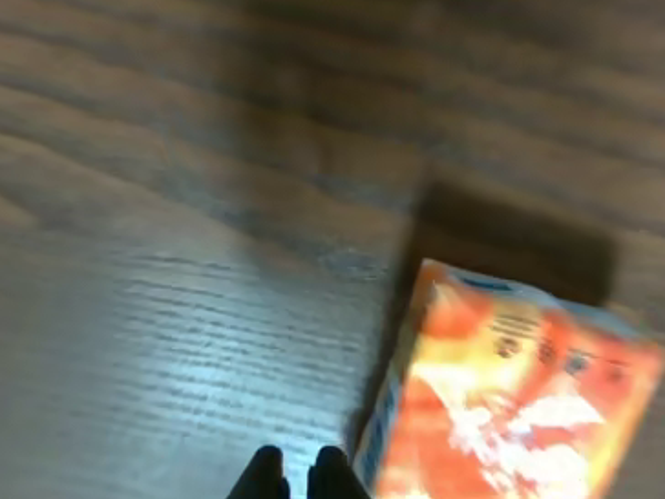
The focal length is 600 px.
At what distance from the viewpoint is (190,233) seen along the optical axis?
0.150 meters

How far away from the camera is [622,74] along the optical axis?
0.145 metres

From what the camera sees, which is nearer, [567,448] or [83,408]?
[567,448]

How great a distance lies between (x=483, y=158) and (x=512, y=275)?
3.1 cm

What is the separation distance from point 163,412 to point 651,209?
0.137 metres

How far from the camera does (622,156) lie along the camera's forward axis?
14.9 centimetres

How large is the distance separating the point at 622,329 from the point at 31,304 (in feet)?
0.476

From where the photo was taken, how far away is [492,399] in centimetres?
13.1

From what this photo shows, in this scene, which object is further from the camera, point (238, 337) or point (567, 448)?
point (238, 337)

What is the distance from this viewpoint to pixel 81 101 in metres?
0.143

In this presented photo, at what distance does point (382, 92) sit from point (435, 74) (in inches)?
0.51

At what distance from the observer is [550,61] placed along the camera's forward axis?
14.4 centimetres

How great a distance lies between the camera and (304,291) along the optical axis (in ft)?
0.504

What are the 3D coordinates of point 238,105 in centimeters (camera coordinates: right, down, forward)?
(-2.3, -3.5, 14.4)

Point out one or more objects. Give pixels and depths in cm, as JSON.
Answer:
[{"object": "orange box", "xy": [508, 434], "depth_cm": 13.2}]

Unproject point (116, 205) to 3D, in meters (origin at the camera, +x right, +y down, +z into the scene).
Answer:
(-0.055, -0.011, 0.148)

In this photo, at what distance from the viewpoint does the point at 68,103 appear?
5.61 inches
